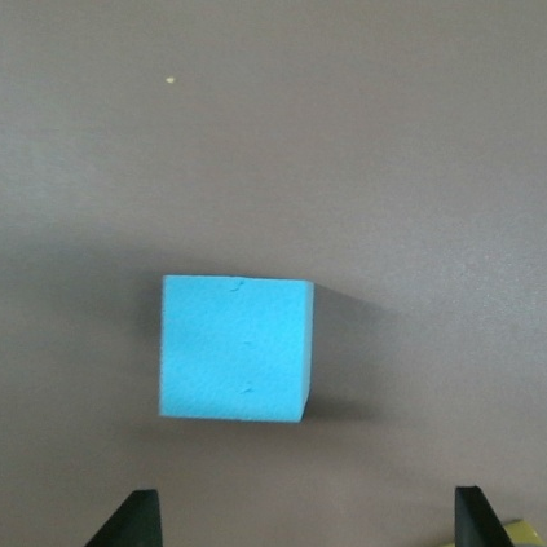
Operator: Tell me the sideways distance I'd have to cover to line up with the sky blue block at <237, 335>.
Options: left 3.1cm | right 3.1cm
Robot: left 3.1cm
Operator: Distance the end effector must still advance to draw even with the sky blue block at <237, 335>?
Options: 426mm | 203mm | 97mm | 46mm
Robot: 46mm
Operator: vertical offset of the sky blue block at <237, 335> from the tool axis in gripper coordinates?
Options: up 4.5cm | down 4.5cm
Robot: up 4.5cm
